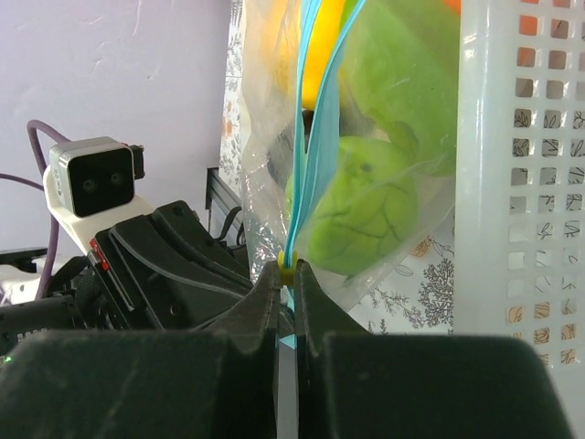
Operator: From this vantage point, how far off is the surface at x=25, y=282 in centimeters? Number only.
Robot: 36.5
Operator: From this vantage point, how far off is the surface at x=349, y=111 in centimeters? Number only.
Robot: 16.3
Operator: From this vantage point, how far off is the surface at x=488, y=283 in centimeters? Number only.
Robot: 13.1
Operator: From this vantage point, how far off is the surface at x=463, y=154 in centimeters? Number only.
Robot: 13.0
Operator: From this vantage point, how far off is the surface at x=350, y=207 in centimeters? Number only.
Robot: 16.4
